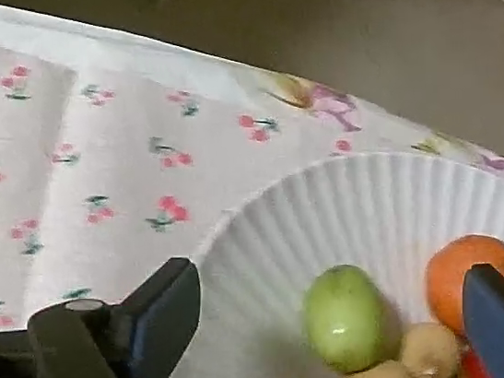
If the fingers spread to 4.9cm, is the green fruit at column 344, row 304 too wide for them? True or false?
Answer: False.
If the camera stays put, does the green fruit at column 344, row 304 need to go right or left to end up horizontally centred?
Answer: left
